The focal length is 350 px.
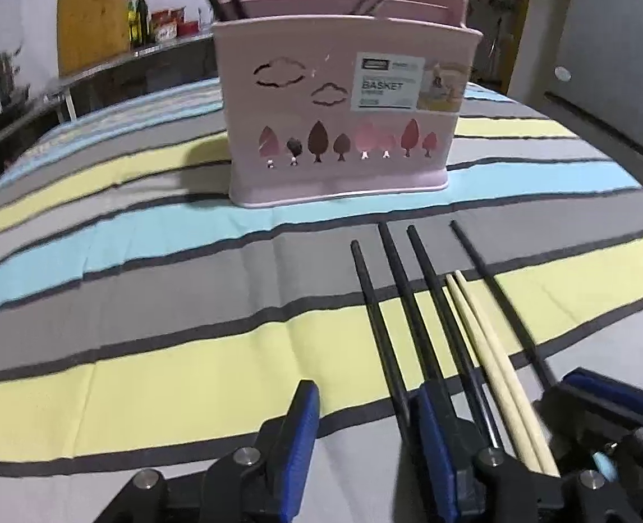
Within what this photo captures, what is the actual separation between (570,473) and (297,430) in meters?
0.107

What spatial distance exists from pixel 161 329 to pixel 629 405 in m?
0.196

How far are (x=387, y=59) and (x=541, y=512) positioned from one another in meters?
0.194

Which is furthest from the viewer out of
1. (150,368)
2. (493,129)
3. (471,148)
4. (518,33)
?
(518,33)

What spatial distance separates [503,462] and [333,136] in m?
0.174

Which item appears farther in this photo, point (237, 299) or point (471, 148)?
point (471, 148)

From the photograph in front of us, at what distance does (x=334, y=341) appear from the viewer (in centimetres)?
13.7

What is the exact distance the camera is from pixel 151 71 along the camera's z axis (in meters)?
1.182

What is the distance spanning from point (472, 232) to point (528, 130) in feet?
0.727

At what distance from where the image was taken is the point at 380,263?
6.62 inches

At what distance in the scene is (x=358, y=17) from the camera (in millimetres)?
137

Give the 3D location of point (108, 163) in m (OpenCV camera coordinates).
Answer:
(-0.196, -0.094, 0.262)

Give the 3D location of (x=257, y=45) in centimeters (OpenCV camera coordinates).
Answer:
(-3.4, -10.5, 14.2)

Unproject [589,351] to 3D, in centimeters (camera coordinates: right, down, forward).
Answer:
(12.9, 4.0, 12.6)

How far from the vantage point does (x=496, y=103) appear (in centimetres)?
36.8

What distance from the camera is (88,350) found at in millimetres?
132

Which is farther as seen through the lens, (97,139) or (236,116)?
(97,139)

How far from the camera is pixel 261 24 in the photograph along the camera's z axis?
133 millimetres

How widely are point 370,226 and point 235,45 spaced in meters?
0.121

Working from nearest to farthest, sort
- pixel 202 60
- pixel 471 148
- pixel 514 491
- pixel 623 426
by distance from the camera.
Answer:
pixel 514 491, pixel 623 426, pixel 471 148, pixel 202 60

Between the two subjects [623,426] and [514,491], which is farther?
[623,426]

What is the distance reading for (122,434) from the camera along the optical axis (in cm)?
10.6

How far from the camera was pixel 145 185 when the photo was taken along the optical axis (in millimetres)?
227
